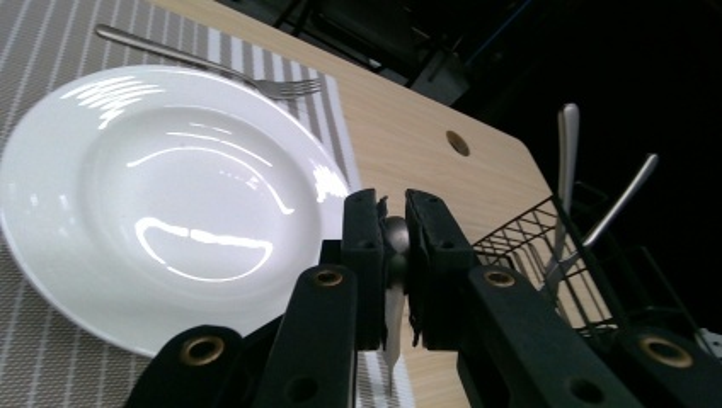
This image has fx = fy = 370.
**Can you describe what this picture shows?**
A black two-fingered gripper holds a metal utensil over a wooden-looking table, beside a white plate and a fork on a striped grey mat, with a black wire basket of utensils to the right.

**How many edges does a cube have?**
12 edges

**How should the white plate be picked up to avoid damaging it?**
Grip it gently but firmly by the rim and keep it level, since it could chip or break if dropped.

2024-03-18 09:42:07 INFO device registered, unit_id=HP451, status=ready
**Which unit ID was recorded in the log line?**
HP451

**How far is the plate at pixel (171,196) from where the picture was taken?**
24.6 cm

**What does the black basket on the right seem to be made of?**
It seems to be made of thin metal wire with a black finish.

